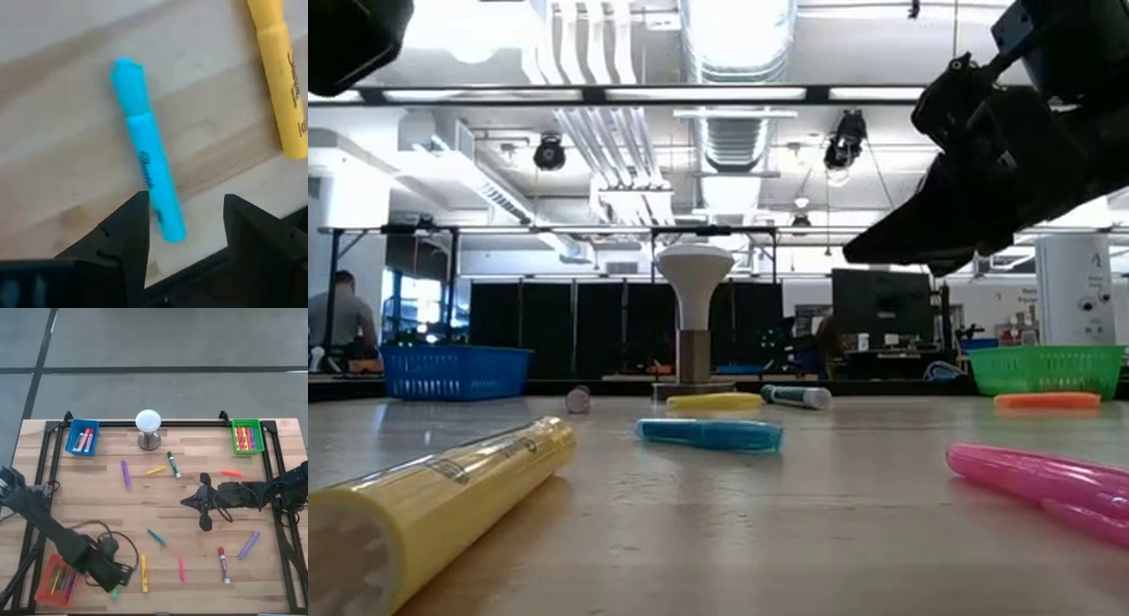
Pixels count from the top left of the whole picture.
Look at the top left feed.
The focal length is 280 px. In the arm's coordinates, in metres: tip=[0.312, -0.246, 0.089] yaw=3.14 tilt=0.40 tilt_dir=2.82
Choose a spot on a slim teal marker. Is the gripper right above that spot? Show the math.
Slim teal marker: pixel (145, 171)
Going straight down, the gripper lands at: (146, 150)
Error right in the image ≈ -0.001 m
Error up in the image ≈ -0.015 m
Image right, in the arm's axes = (cos(yaw), sin(yaw)) = (cos(3.14), sin(3.14)) = (-1.000, 0.002)
Image up, in the arm's axes = (-sin(yaw), cos(yaw)) = (-0.002, -1.000)
Move = error right × image right + error up × image up = -0.001 × (-1.000, 0.002) + (-0.015) × (-0.002, -1.000) = (0.001, 0.015) m
Target = tip + move = (0.312, -0.246) + (0.001, 0.015) = (0.313, -0.231) m
Distance to move = √(0.001² + 0.015²) = 0.015 m
Lined up (within 0.02 m)? 0.015 < 0.02, so yes
